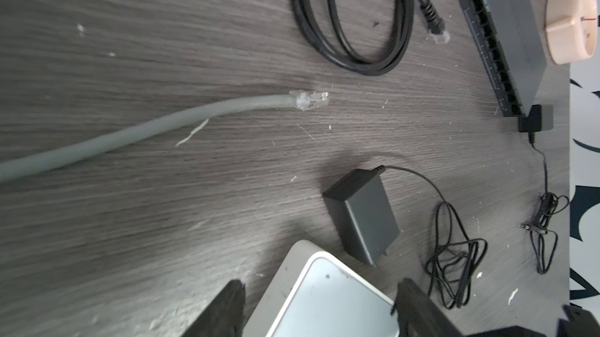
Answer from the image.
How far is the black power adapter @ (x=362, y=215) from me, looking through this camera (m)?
0.152
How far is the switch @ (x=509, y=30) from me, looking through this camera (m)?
0.266
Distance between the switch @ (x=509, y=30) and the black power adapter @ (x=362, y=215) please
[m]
0.272
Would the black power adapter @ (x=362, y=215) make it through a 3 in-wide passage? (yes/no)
Yes
